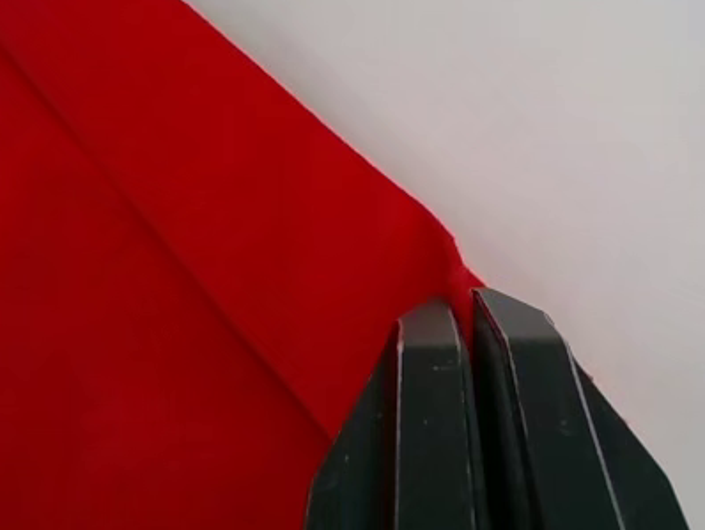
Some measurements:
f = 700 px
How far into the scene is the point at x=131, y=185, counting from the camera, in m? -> 0.145 m
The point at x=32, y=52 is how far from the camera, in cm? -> 16.5 cm
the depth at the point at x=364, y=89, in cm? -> 15.6 cm
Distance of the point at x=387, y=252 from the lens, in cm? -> 11.7 cm
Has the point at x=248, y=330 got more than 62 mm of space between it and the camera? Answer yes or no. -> Yes
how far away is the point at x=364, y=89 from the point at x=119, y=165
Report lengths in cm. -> 5.4 cm
